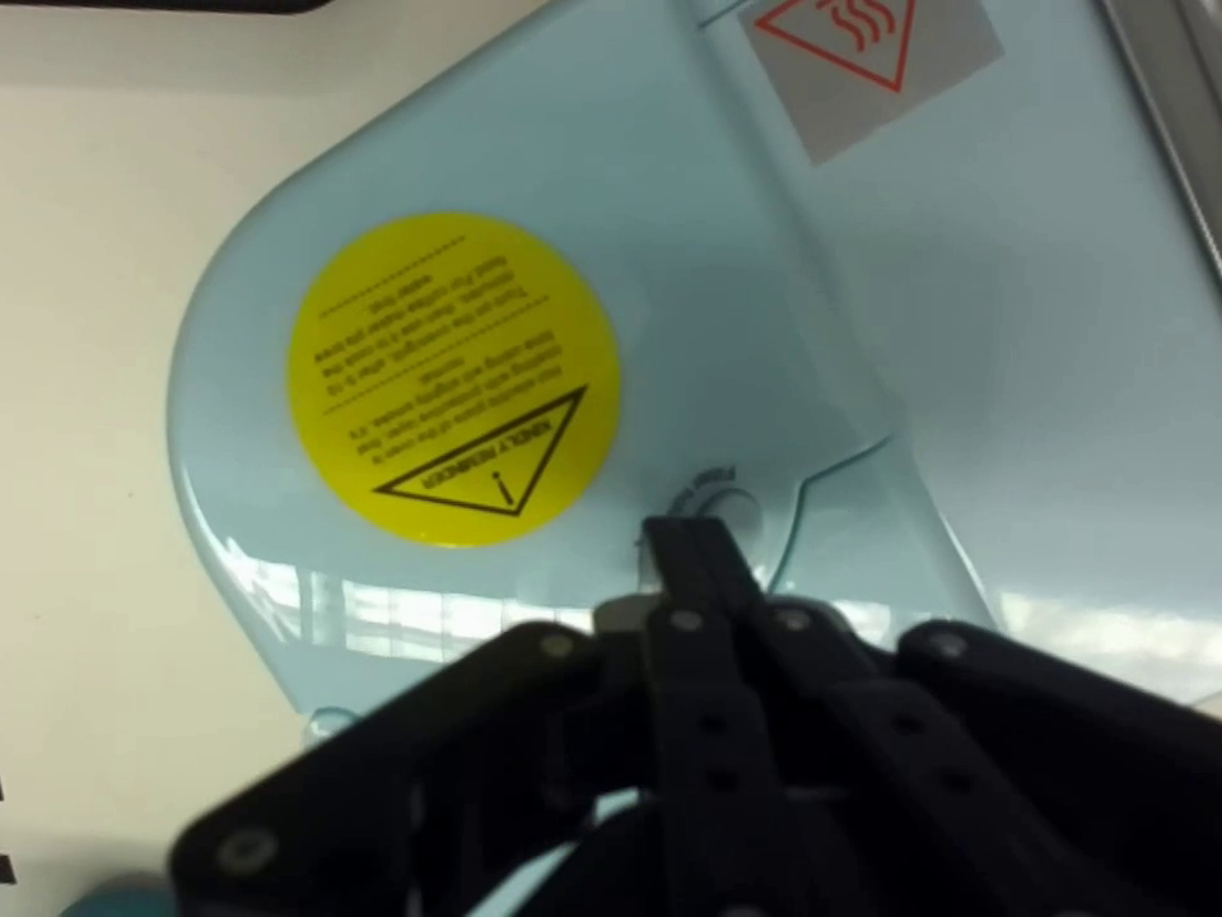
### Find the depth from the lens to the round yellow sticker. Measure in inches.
Roughly 7.2 inches.

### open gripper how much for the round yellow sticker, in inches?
Roughly 2.6 inches.

